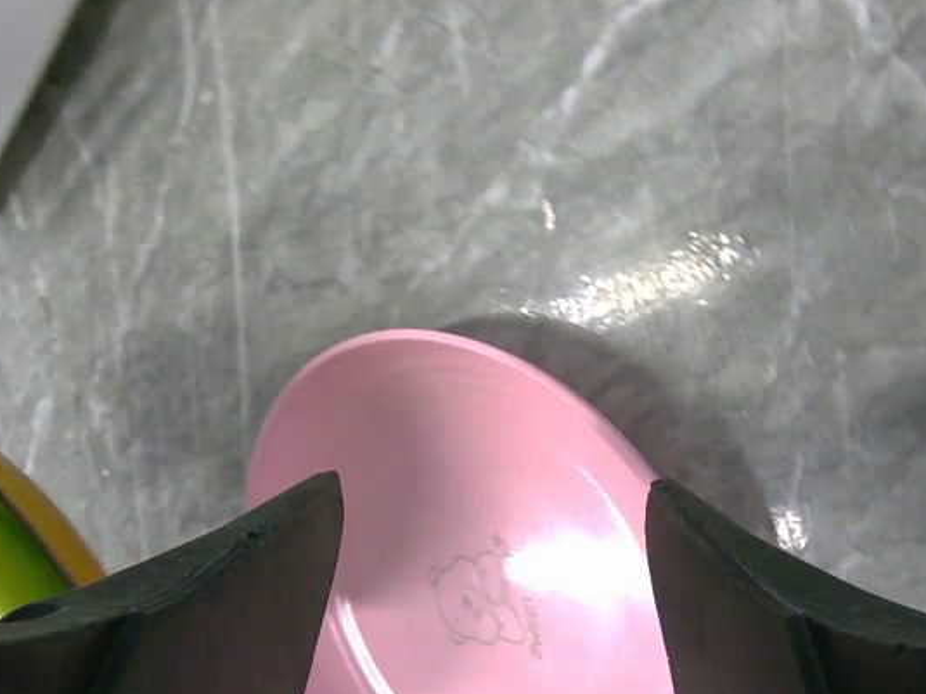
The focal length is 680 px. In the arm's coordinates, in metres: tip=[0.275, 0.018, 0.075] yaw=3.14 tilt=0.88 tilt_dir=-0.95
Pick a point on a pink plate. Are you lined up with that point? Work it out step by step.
Pink plate: at (490, 686)
Spot straight below the gripper: (611, 438)
Offset right in the image ≈ -0.047 m
Offset up in the image ≈ -0.099 m
Image right, in the arm's axes = (cos(yaw), sin(yaw)) = (cos(3.14), sin(3.14)) = (-1.000, 0.002)
Image up, in the arm's axes = (-sin(yaw), cos(yaw)) = (-0.002, -1.000)
Move = offset right × image right + offset up × image up = -0.047 × (-1.000, 0.002) + (-0.099) × (-0.002, -1.000) = (0.047, 0.099) m
New position = tip + move = (0.275, 0.018) + (0.047, 0.099) = (0.322, 0.117) m
Length of the move = √(0.047² + 0.099²) = 0.110 m
Lined up (within 0.02 m)? 0.110 ≥ 0.02, so no
